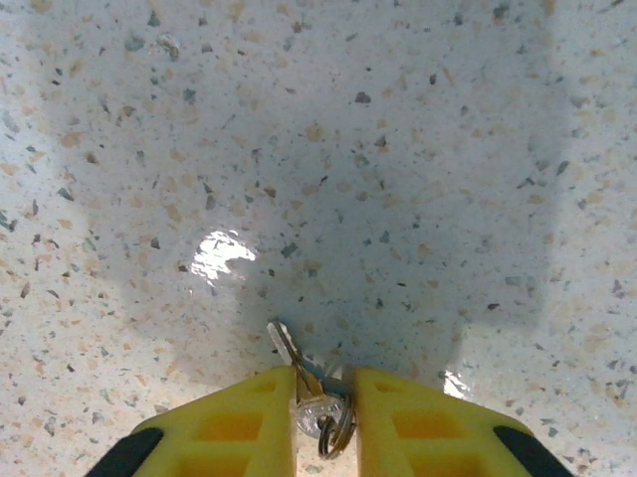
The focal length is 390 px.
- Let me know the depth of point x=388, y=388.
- Depth: 8.0 centimeters.
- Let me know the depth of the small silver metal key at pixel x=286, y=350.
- Depth: 9.2 centimeters.
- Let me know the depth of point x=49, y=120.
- Depth: 8.4 centimeters.
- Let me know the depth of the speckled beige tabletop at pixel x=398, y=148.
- Depth: 7.9 centimeters.
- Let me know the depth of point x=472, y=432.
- Depth: 6.2 centimeters.
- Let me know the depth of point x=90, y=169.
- Depth: 8.6 centimeters.
